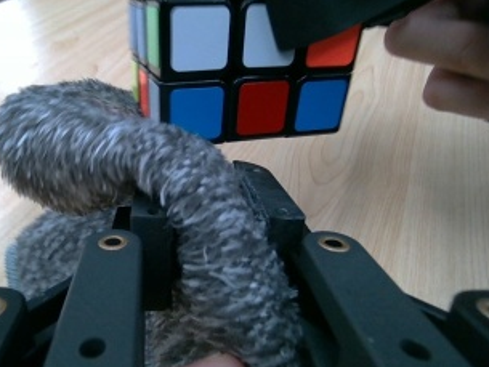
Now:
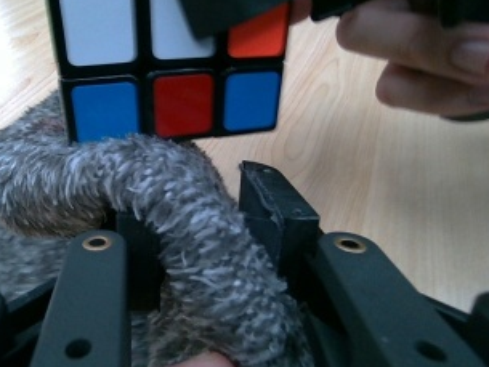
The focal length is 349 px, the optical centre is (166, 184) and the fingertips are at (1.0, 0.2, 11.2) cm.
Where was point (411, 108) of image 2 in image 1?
[459, 112]
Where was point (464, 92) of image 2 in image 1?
out of view
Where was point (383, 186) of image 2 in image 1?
[421, 191]
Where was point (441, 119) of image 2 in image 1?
[485, 124]
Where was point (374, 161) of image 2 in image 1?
[411, 166]
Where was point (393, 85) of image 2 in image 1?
[442, 90]
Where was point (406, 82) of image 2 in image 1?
[455, 87]
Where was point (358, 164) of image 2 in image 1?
[395, 169]
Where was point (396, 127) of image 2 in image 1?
[433, 133]
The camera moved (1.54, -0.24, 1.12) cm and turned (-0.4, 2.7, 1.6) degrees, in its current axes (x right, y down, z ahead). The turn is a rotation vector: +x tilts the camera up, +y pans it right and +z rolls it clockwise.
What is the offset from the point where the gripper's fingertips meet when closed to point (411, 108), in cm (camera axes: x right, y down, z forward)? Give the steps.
Same point in image 1: (459, 112)
Lens distortion: small
Without the rotation = (459, 112) rotated by (0.4, -2.7, -1.6) degrees = (430, 105)
Disparity in x = 430 - 411 = 19 px
Pixels from centre = 430 - 166 = 264 px
Depth = (focal length * move right - pixels from centre * move ahead) / disparity = (349 * 1.54 - 264 * 1.12) / 19 = (537.46 - 295.68) / 19 = 241.78 / 19 = 12.7 cm
Right of the camera = (x - centre x) * depth / focal length = (411 - 166) * 12.7 / 349 = 8.9 cm
Down from the camera = (y - centre y) * depth / focal length = (108 - 184) * 12.7 / 349 = -2.8 cm
Offset = (right, down, depth) - fingertips = (8.9, -2.8, 12.7) - (1.0, 0.2, 11.2) = (7.9, -3.0, 1.5) cm
Between the fingers? no
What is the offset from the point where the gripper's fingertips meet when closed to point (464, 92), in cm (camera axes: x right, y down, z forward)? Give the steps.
Same point in image 1: out of view, so can't triangulate
Depth ≈ 11.7 cm
Right of the camera = (x - centre x) * depth / focal length = (464 - 166) * 11.7 / 349 = 10.0 cm
Down from the camera = (y - centre y) * depth / focal length = (92 - 184) * 11.7 / 349 = -3.1 cm
Offset = (right, down, depth) - fingertips = (10.0, -3.1, 11.7) - (1.0, 0.2, 11.2) = (9.0, -3.3, 0.5) cm
Between the fingers? no
